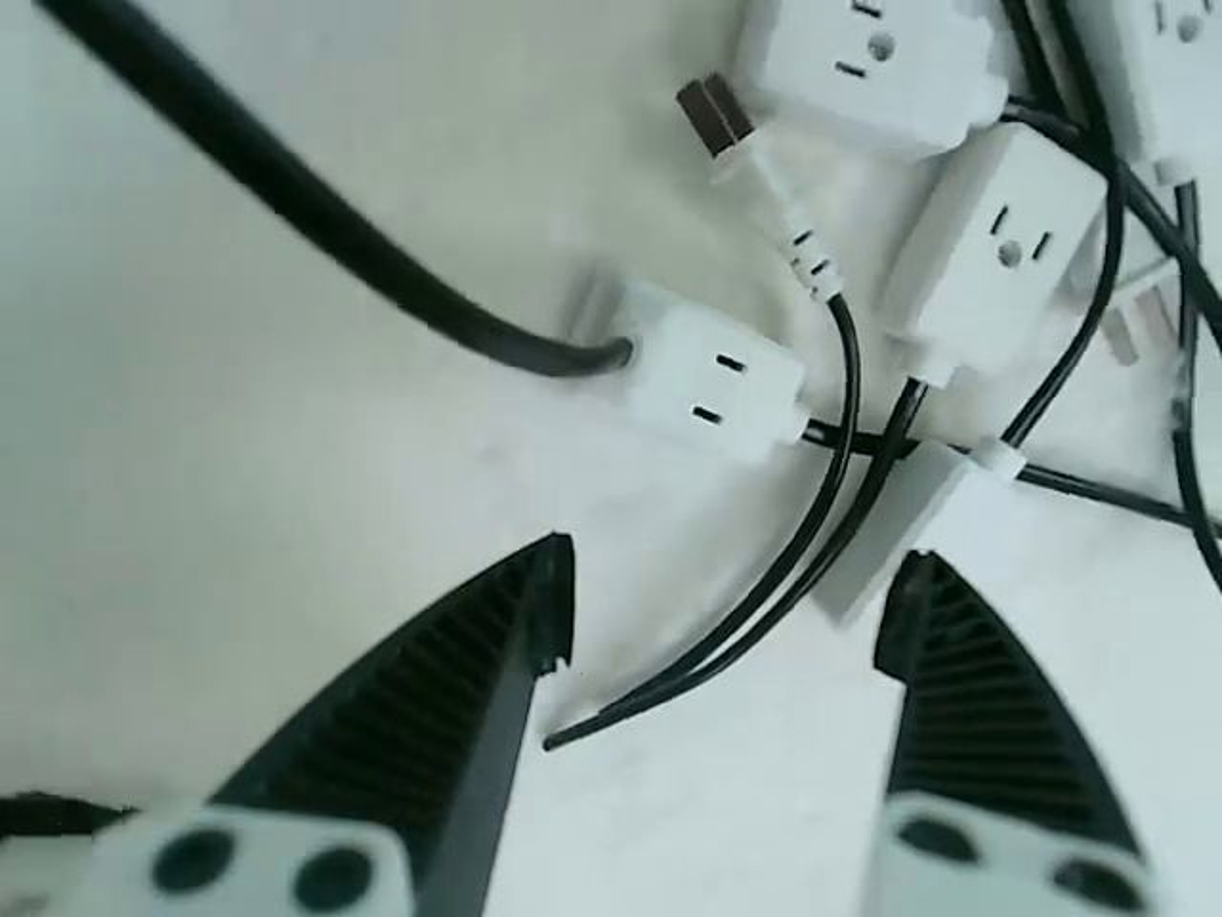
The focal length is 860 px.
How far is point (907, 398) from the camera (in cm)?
19.9
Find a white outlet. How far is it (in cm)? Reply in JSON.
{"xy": [1156, 48], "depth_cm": 18.6}
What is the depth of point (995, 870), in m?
0.07
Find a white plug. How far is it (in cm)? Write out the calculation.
Position in the image: (1012, 209)
Endpoints: (916, 222), (1050, 295)
Size in pixels = √((1050 − 916)² + (295 − 222)²) = 153 px
True size ≈ 3.4 cm
Depth = focal length × true size ÷ size in pixels = 860 × 3.4 ÷ 153 = 19.1 cm
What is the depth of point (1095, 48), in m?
0.19
